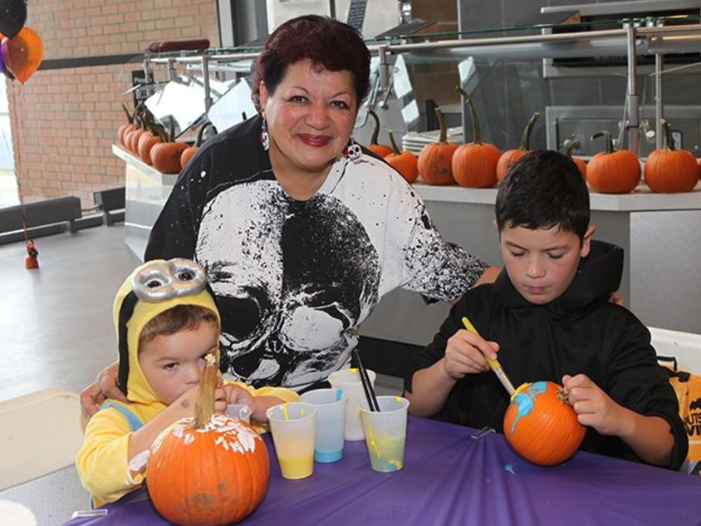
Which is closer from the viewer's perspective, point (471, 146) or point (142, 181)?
point (471, 146)

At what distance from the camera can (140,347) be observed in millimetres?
1895

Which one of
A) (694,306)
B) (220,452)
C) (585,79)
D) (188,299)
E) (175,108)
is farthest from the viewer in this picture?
(175,108)

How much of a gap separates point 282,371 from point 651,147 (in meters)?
2.22

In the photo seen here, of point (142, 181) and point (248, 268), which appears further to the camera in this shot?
point (142, 181)

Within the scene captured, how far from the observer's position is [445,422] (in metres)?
2.13

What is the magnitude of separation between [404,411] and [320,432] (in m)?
0.18

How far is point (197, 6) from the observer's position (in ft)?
36.0

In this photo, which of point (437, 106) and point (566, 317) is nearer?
point (566, 317)

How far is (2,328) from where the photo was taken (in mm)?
6506

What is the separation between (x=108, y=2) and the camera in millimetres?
10145

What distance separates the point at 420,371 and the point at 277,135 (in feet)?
2.23

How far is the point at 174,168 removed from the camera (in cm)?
569

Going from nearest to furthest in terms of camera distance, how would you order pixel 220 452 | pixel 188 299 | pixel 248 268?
pixel 220 452 → pixel 188 299 → pixel 248 268

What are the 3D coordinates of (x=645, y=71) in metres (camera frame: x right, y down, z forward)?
(1.17, -0.76, 3.91)

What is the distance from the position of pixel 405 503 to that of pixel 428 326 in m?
2.91

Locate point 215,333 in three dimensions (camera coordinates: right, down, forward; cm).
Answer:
(-26, 14, 191)

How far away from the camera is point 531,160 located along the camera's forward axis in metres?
2.20

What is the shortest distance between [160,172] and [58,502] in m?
2.36

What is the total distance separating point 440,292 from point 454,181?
75.7 inches

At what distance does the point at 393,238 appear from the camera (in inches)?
99.7

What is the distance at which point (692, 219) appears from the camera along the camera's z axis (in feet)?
12.5

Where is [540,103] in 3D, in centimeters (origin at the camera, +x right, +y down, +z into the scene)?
(89, -75, 465)
